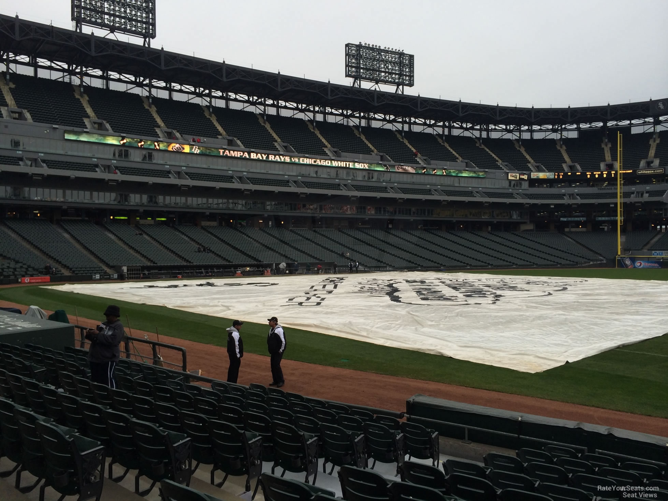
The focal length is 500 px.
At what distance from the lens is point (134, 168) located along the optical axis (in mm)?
59812

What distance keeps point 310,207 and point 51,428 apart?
68570mm

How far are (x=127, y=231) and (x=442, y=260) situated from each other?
41.4 metres

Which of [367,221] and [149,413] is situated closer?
[149,413]

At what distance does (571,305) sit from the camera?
27609 millimetres

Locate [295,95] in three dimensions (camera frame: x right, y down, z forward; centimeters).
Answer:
(-599, -2422, 7812)

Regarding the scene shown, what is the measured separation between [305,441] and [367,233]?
230ft

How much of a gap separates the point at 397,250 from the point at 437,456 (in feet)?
213

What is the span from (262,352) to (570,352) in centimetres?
1059

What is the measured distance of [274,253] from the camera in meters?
61.6

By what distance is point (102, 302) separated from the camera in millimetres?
30609

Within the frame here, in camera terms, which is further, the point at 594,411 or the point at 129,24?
the point at 129,24

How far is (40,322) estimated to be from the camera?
14.5 metres

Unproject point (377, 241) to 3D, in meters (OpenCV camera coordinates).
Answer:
(6.35, -1.25, 73.69)

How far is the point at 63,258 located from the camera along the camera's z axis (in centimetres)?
4831

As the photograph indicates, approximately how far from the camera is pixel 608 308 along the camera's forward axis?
1057 inches

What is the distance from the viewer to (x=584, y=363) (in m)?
15.9

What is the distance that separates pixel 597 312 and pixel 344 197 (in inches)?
2041

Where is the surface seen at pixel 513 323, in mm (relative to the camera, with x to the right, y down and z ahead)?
(7947, 3215, 22156)

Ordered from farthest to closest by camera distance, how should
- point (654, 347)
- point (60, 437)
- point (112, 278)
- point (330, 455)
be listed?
point (112, 278), point (654, 347), point (330, 455), point (60, 437)

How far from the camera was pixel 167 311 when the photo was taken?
27359mm

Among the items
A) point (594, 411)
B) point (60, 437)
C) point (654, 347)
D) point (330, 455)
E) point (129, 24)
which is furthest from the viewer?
point (129, 24)

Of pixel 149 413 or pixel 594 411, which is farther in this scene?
pixel 594 411
